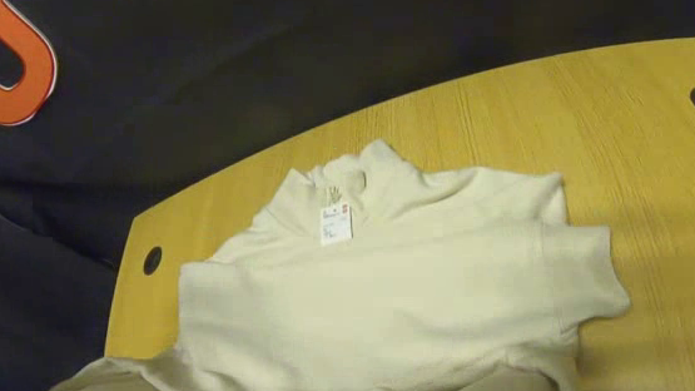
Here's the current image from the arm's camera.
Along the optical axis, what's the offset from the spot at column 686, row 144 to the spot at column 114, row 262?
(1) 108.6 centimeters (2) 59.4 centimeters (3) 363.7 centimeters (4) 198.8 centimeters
(2)
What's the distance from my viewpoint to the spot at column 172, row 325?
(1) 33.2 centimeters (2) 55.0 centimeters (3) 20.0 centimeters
(2)
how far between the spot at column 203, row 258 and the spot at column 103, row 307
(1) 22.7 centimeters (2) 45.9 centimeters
(2)
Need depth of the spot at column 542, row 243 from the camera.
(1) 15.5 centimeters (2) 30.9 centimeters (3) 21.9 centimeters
(2)
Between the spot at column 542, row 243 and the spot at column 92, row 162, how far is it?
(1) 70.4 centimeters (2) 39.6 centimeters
(1)
